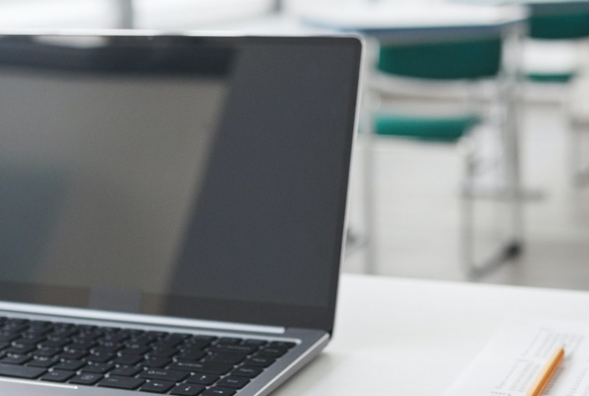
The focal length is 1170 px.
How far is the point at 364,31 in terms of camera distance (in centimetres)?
316

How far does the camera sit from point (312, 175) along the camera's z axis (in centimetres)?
87

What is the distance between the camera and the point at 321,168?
34.1 inches

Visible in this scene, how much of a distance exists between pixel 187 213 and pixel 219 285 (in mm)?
62

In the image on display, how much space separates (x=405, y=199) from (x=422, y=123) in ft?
3.91

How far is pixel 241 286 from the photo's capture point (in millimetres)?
871

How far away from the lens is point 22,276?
944 millimetres

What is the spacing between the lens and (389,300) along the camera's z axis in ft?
3.18

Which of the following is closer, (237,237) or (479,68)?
(237,237)

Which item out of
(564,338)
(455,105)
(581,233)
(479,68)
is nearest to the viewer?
(564,338)

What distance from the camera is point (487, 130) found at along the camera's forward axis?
5498 millimetres

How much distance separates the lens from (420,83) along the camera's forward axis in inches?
146

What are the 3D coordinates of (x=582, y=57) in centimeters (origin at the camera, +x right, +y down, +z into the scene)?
(168, -82, 667)

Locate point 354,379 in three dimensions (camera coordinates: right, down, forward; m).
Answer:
(0.04, 0.12, 0.80)

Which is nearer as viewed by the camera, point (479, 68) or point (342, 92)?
point (342, 92)

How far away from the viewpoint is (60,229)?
94 cm

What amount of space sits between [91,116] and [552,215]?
352 cm

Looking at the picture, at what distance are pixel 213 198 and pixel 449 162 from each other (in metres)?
4.52

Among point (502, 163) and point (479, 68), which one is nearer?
point (479, 68)

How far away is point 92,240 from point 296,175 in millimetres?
173

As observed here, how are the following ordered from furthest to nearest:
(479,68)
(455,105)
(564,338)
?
(455,105) → (479,68) → (564,338)

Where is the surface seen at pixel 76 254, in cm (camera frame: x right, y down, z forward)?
(-17, 4, 93)

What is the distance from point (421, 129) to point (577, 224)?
3.26 ft
